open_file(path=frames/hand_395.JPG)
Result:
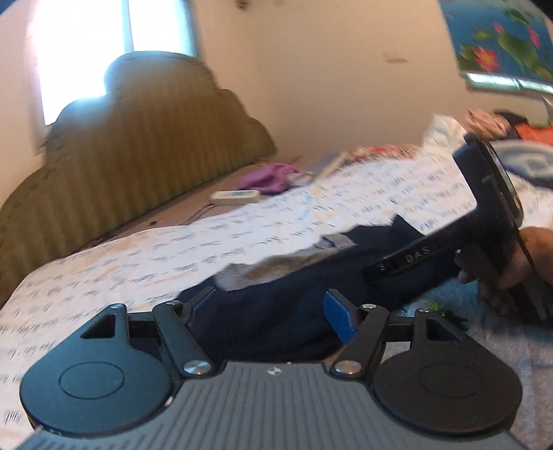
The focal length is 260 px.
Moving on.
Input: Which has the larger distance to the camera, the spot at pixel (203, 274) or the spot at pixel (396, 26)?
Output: The spot at pixel (396, 26).
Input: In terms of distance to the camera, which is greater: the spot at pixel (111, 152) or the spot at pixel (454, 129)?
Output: The spot at pixel (111, 152).
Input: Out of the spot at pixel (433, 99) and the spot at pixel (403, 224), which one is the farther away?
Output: The spot at pixel (433, 99).
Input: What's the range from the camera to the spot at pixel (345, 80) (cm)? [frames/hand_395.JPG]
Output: 170.6 centimetres.
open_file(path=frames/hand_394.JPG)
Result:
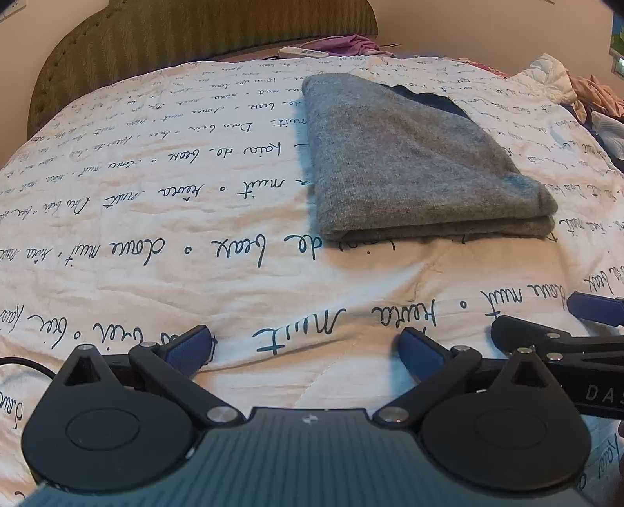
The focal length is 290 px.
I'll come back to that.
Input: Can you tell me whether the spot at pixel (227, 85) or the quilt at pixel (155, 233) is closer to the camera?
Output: The quilt at pixel (155, 233).
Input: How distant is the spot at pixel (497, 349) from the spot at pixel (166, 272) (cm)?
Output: 20.1 centimetres.
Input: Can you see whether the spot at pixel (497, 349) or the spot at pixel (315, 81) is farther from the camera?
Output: The spot at pixel (315, 81).
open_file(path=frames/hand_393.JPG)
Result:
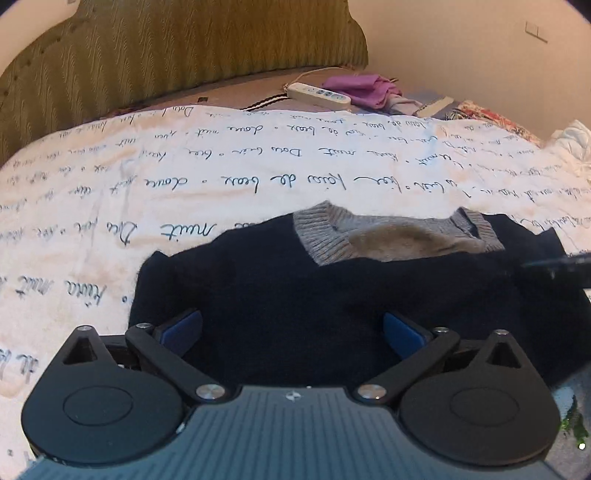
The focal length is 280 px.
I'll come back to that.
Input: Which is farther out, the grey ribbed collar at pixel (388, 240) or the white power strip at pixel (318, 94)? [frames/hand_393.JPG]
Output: The white power strip.
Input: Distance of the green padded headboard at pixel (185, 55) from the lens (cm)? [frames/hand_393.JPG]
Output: 65.0 centimetres.
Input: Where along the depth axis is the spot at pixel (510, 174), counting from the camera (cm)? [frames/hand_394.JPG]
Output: 20.6 centimetres.
